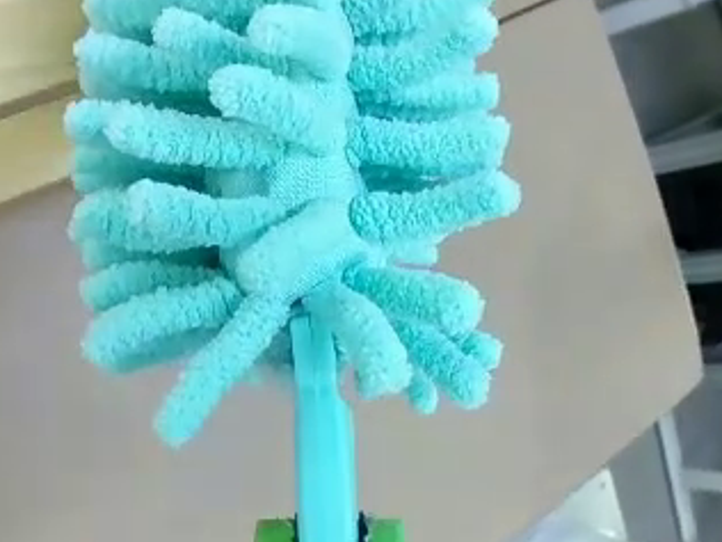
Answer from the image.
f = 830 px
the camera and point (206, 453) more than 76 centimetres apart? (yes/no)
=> no
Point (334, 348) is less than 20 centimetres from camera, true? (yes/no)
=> yes
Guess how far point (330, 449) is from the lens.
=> I'd say 12.9 centimetres.
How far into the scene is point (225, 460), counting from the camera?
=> Around 54.7 centimetres.
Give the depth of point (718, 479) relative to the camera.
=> Point (718, 479) sits about 215.2 centimetres away.
